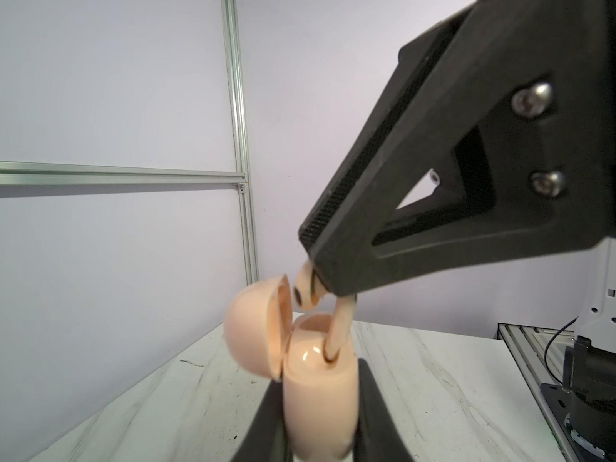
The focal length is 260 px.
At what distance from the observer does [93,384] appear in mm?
499

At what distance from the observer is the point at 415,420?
0.40 m

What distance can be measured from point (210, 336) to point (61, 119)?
513mm

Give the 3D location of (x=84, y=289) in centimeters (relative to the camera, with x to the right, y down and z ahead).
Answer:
(-39.1, 9.6, 48.3)

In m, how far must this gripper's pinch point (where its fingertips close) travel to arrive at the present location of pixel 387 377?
0.48

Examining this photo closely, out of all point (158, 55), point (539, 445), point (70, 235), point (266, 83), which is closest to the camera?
point (539, 445)

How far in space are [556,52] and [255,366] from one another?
9.7 centimetres

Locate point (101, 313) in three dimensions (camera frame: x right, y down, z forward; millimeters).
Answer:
(-380, 142, 508)

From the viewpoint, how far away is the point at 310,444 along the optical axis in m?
0.07

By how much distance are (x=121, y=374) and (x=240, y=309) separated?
63.4 centimetres

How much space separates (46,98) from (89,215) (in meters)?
0.18

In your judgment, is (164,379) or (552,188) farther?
(164,379)

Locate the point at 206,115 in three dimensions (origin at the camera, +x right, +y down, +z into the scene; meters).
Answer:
(-0.272, -0.292, 0.714)

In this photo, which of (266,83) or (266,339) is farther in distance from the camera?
(266,83)

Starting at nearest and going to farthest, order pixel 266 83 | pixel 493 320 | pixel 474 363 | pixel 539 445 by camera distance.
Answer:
pixel 539 445 → pixel 474 363 → pixel 493 320 → pixel 266 83

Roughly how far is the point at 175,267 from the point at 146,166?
22.3 cm

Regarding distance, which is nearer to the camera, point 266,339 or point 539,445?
point 266,339

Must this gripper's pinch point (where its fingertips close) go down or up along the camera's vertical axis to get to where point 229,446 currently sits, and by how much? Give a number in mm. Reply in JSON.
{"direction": "down", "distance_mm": 248}

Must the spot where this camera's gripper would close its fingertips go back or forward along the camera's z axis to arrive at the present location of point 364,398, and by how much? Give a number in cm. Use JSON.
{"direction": "back", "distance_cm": 2.3}

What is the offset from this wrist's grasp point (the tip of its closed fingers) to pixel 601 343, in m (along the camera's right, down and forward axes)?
(0.356, 0.081, 0.201)

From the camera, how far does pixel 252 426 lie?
6.7 cm

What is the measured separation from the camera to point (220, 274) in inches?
30.91

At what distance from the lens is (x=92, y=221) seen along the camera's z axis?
0.49 metres

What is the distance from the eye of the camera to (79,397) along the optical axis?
0.48m

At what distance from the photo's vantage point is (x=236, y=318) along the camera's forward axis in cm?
7.4

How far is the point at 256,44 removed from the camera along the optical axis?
2.529 ft

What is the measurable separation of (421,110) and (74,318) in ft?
2.01
